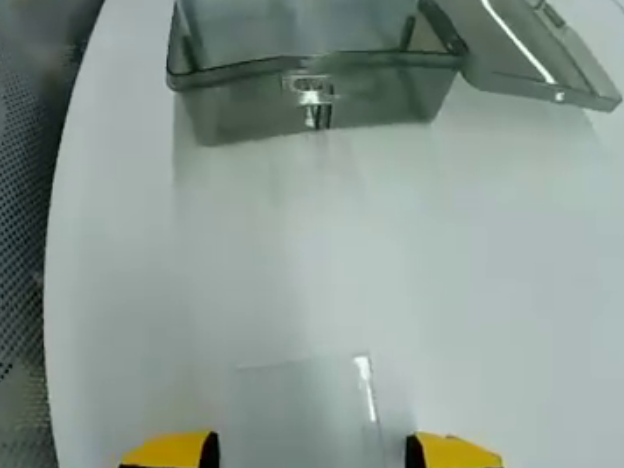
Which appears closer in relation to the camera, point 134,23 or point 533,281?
point 533,281

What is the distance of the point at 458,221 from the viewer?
0.483 ft

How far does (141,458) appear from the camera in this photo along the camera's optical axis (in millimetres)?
78

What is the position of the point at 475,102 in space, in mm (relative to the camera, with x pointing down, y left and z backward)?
(-72, -86, -175)

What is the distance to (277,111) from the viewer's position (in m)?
0.142

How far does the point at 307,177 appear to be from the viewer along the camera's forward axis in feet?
0.502

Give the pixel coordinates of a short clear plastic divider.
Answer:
[304,395]

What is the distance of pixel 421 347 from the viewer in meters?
0.127

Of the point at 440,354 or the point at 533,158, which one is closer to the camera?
the point at 440,354

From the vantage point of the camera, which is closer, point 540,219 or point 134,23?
point 540,219

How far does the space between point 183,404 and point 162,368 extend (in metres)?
0.015

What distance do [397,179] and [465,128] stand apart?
0.051 m

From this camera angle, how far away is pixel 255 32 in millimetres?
156

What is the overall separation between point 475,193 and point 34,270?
8.24 inches

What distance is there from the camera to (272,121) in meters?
0.148

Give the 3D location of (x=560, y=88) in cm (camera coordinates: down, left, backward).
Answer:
(-7.3, -11.7, -13.8)

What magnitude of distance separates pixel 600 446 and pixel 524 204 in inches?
4.73

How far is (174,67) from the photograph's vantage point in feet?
0.383
